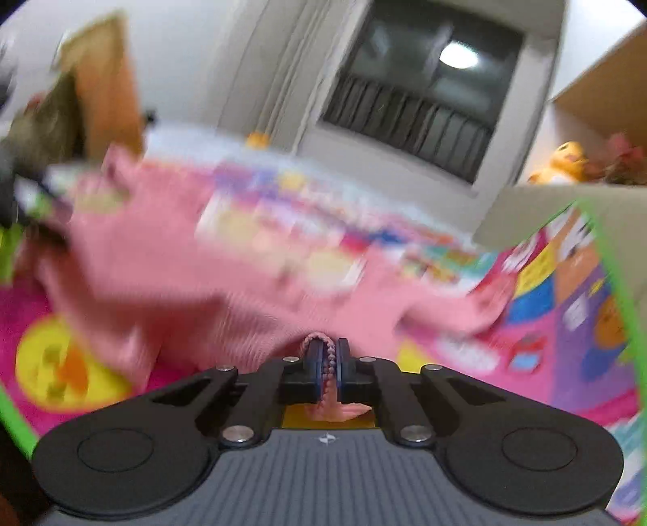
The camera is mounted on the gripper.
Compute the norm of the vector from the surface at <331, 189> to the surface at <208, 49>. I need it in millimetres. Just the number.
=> 1676
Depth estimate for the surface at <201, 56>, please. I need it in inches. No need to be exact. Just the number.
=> 61
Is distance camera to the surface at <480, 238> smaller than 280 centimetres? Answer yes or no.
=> Yes
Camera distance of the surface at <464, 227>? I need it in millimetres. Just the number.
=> 2110
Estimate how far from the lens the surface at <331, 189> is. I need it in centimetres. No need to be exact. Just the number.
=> 97
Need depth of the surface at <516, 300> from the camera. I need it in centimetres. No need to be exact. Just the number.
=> 46
